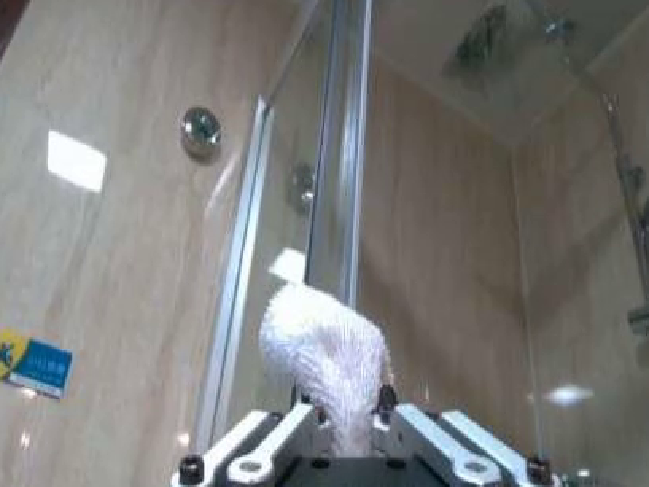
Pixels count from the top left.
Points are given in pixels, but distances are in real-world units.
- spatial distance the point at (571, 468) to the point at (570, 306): 294 millimeters
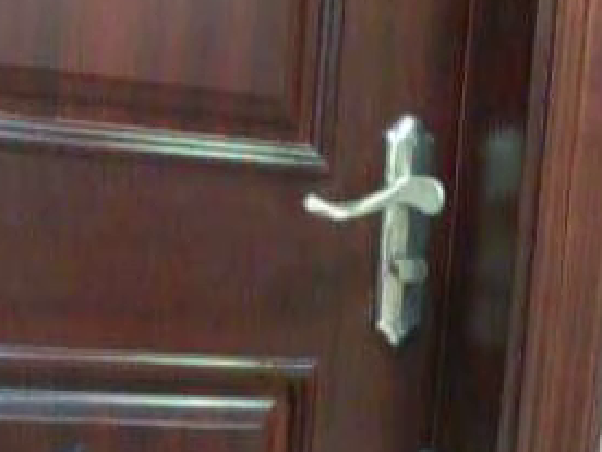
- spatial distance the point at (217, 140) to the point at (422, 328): 217 millimeters
